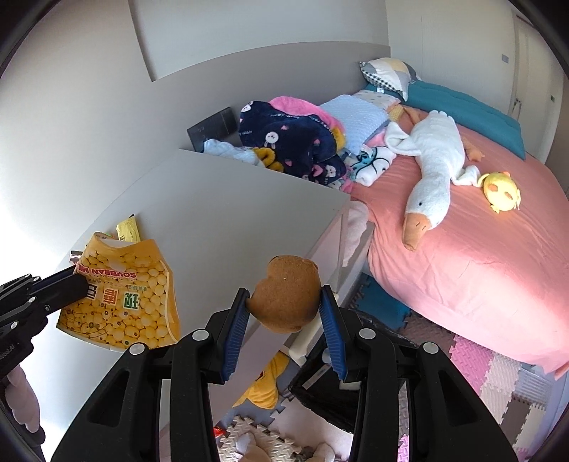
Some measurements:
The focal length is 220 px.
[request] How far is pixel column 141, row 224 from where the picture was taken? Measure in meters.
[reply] Looks like 0.347 meters.
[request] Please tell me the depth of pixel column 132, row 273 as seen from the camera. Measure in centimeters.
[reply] 12.0 centimeters from the camera.
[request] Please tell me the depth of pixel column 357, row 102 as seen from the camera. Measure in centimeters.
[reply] Close to 82.7 centimeters.
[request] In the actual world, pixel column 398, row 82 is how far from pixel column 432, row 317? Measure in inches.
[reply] Best guess: 59.8 inches.
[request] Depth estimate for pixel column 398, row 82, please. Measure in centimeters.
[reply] Somewhere near 110.5 centimeters.
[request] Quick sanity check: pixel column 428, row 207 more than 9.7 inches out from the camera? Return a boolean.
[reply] true
